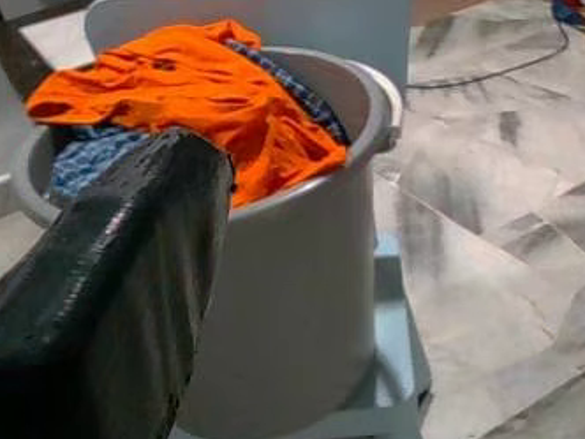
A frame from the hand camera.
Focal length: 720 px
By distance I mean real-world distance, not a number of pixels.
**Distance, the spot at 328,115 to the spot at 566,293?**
Best guess: 65.7 cm.

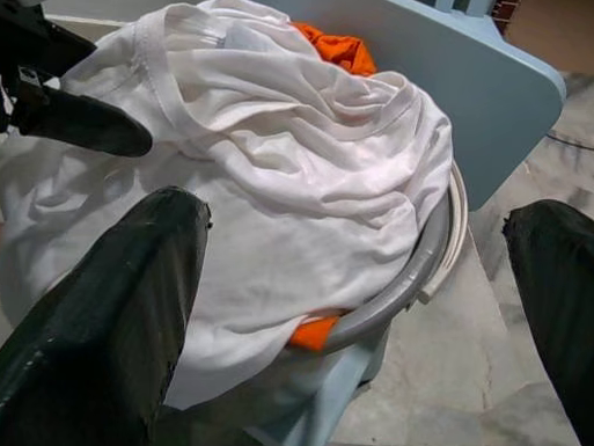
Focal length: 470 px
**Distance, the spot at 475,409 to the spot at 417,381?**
Best guess: 11.5 cm.

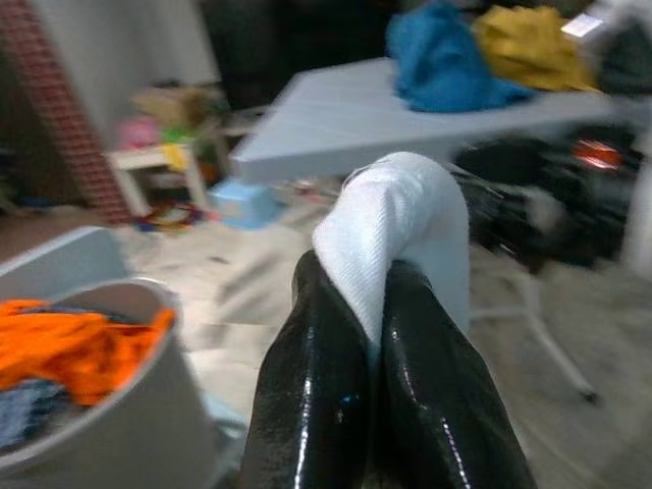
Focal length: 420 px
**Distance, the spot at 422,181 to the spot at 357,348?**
Best guess: 4.5 cm.

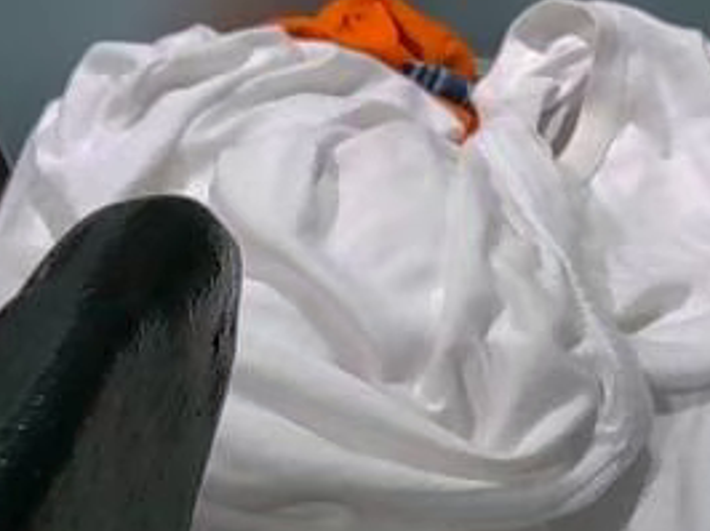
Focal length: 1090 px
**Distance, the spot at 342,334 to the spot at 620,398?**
Best guess: 7.7 cm.

